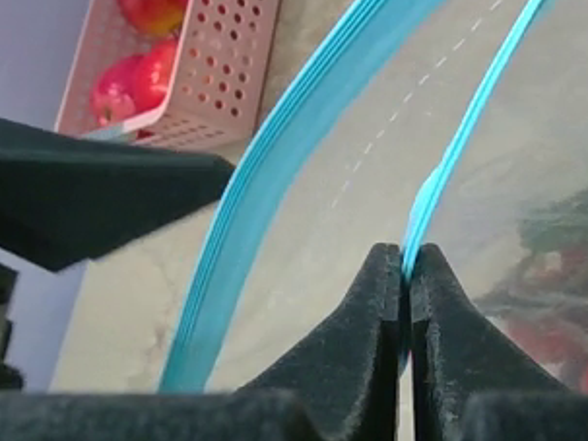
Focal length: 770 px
1. Work out how far the surface at [235, 55] is from the camera's viewpoint. Give it in meters.
about 0.608 m
2. what depth is the surface at [33, 226] at
Give it in meters.
about 0.222 m
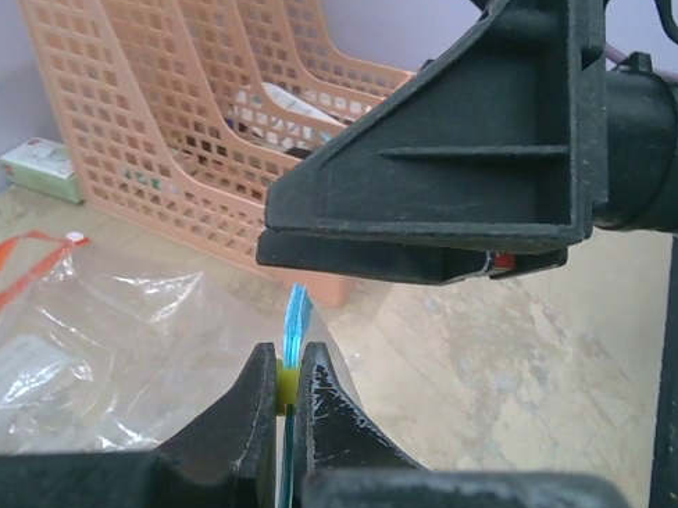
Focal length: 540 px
3. Work out how far the surface at [643, 357] is from the camera's viewpoint. Give it in meters.
about 0.489 m
4. what depth is the surface at [471, 93] at
Give it in meters.
about 0.151 m
